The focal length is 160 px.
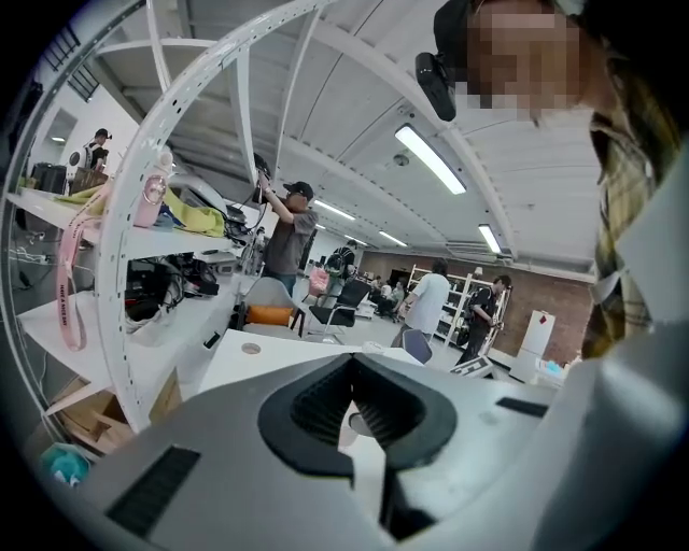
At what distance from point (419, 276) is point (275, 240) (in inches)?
174.92

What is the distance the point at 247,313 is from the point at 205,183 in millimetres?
998

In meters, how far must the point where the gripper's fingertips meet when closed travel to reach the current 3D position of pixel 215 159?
1.16

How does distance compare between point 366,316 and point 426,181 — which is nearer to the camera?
point 426,181

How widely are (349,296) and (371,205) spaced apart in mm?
2734

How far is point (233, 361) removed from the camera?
0.35 meters

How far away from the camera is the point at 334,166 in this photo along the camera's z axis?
265.4 cm

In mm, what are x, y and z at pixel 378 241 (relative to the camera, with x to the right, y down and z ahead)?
(1077, -1093, 5289)

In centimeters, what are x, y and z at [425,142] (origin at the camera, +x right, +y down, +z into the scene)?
(80.5, -133.6, 127.4)

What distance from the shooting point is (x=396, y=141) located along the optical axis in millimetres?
1763

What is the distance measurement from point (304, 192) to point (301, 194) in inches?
1.05

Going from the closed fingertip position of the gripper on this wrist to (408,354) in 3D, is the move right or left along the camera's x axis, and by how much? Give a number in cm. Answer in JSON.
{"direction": "right", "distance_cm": 30.7}

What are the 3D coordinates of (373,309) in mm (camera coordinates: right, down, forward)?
(700, 918, 4129)

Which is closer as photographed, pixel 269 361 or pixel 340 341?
pixel 269 361

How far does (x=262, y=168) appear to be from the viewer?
98.0 centimetres

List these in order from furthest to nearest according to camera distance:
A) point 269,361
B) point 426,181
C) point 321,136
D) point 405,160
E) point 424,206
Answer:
point 424,206
point 426,181
point 321,136
point 405,160
point 269,361

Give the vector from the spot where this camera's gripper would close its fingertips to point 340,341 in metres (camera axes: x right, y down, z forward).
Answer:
(-0.092, 1.001, 2.306)

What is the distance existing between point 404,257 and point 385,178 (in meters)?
3.06

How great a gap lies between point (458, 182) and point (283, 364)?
7.904 ft

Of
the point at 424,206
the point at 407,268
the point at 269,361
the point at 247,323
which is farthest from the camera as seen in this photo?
the point at 407,268

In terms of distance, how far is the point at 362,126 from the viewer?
5.506ft

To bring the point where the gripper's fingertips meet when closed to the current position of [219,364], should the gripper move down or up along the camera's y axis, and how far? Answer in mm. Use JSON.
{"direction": "down", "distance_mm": 173}

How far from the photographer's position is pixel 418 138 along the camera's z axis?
1.25 meters

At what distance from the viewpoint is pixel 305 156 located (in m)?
2.45

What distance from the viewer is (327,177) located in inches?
127.02

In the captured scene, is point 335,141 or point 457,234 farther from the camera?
point 457,234

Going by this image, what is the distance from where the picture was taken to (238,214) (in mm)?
1294
